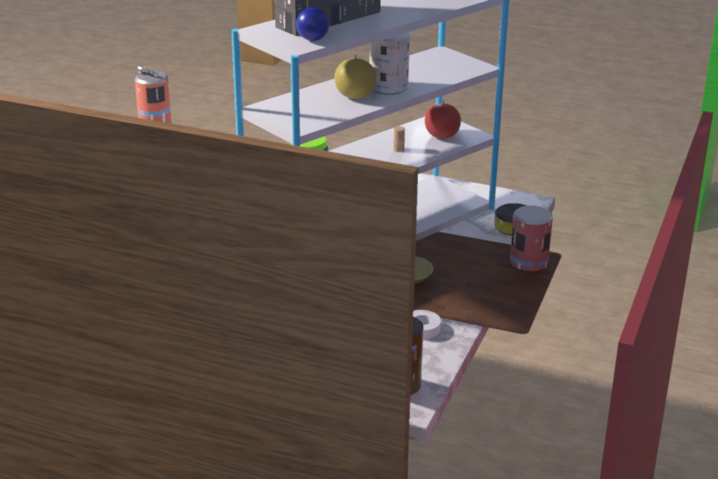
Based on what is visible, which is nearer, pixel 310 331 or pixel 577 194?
pixel 310 331

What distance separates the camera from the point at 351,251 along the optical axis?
159.9 cm

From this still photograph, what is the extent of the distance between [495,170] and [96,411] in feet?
3.223

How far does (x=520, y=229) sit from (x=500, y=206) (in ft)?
0.666

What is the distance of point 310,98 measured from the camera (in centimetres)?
222.7

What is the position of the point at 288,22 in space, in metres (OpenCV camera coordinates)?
(-0.123, -0.380, 2.088)

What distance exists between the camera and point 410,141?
7.933 ft

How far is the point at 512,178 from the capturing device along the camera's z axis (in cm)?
425.4

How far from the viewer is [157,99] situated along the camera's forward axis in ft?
7.889

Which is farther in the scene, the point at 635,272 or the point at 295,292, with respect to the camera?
the point at 635,272

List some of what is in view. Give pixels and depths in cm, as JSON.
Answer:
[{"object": "can", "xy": [391, 63], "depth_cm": 221.0}]

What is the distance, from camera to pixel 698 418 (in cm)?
305.7

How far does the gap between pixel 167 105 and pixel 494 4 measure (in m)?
0.687

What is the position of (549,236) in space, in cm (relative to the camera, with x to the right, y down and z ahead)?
(36.1, -0.5, 227.0)

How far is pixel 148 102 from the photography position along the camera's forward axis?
2.405 metres

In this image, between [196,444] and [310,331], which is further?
[196,444]

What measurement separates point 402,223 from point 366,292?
4.96 inches

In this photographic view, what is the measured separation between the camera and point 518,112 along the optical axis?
15.653ft
